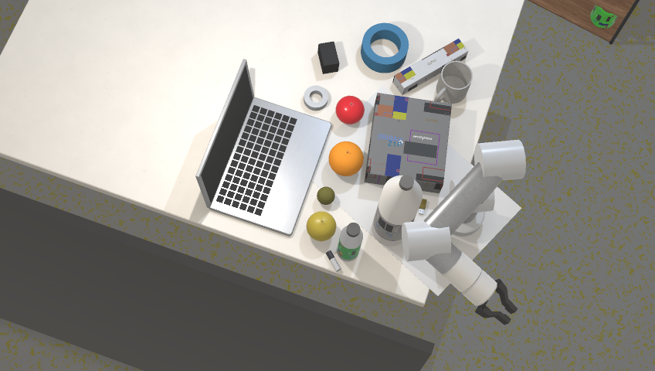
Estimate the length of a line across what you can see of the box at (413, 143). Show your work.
True size ≈ 18.3 cm
Opposite edges: (370, 137), (447, 148)
Size in the image = √((447 - 370)² + (148 - 137)²) = 78 px
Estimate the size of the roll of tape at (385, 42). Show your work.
True size ≈ 12.4 cm
Opposite edges: (377, 72), (390, 24)
Size in the image = √((390 - 377)² + (72 - 24)²) = 50 px
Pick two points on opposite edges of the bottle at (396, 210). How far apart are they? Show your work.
True size ≈ 8.4 cm
Opposite edges: (378, 204), (415, 216)
Size in the image = √((415 - 378)² + (216 - 204)²) = 39 px
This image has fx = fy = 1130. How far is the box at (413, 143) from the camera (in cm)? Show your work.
Depth = focal length × true size / size in the image = 1130 × 18.3 / 78 = 265.1 cm
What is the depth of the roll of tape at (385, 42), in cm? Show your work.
Depth = focal length × true size / size in the image = 1130 × 12.4 / 50 = 280.2 cm
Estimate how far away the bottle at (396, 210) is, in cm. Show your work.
Depth = focal length × true size / size in the image = 1130 × 8.4 / 39 = 243.4 cm
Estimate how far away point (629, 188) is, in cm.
356.4
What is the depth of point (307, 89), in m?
2.747
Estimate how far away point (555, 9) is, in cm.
377.0
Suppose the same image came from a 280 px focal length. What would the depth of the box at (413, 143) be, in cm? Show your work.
Depth = focal length × true size / size in the image = 280 × 18.3 / 78 = 65.7 cm
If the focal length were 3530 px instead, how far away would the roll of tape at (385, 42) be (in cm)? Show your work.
Depth = focal length × true size / size in the image = 3530 × 12.4 / 50 = 875.4 cm
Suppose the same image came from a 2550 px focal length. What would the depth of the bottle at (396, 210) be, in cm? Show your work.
Depth = focal length × true size / size in the image = 2550 × 8.4 / 39 = 549.2 cm
